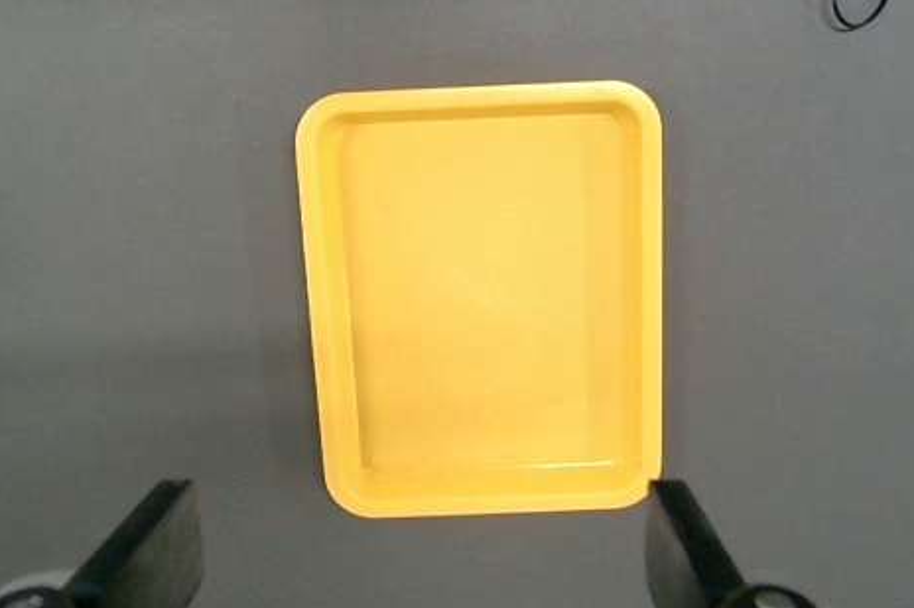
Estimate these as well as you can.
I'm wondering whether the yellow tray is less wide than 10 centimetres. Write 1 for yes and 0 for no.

0

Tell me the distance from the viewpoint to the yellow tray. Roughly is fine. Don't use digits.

fifty-nine centimetres

